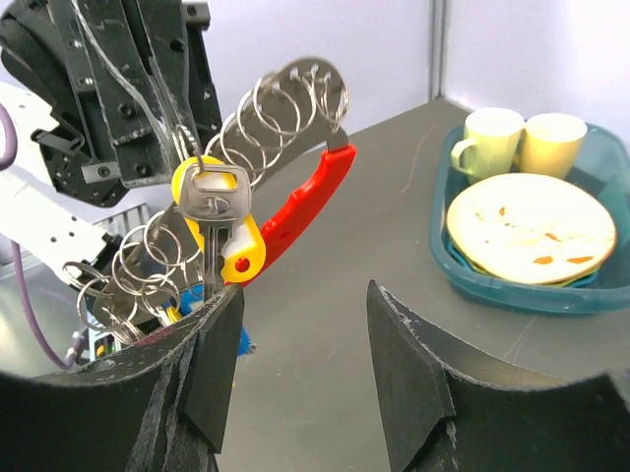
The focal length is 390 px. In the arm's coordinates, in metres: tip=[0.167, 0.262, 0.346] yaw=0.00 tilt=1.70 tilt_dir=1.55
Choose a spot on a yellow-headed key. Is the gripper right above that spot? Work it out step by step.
Yellow-headed key: at (243, 253)
Spot straight below the gripper: below the picture
Gap right in the picture ≈ -0.020 m
Gap up in the picture ≈ 0.006 m
Picture right, in the arm's axes = (cos(yaw), sin(yaw)) = (cos(0.00), sin(0.00)) = (1.000, 0.000)
Picture up, in the arm's axes = (-sin(yaw), cos(yaw)) = (0.000, 1.000)
Move = gap right × picture right + gap up × picture up = -0.020 × (1.000, 0.000) + 0.006 × (0.000, 1.000) = (-0.020, 0.006) m
New position = tip + move = (0.167, 0.262) + (-0.020, 0.006) = (0.147, 0.268) m
Length of the move = √((-0.020)² + 0.006²) = 0.021 m
Lined up (within 0.02 m)? 0.021 ≥ 0.02, so no
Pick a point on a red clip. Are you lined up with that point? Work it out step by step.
Red clip: at (307, 201)
Spot straight below the gripper: below the picture
Gap right in the picture ≈ 0.001 m
Gap up in the picture ≈ 0.054 m
Picture right, in the arm's axes = (cos(yaw), sin(yaw)) = (cos(0.00), sin(0.00)) = (1.000, 0.000)
Picture up, in the arm's axes = (-sin(yaw), cos(yaw)) = (0.000, 1.000)
Move = gap right × picture right + gap up × picture up = 0.001 × (1.000, 0.000) + 0.054 × (0.000, 1.000) = (0.001, 0.054) m
New position = tip + move = (0.167, 0.262) + (0.001, 0.054) = (0.168, 0.316) m
Length of the move = √(0.001² + 0.054²) = 0.054 m
Lined up (within 0.02 m)? 0.054 ≥ 0.02, so no
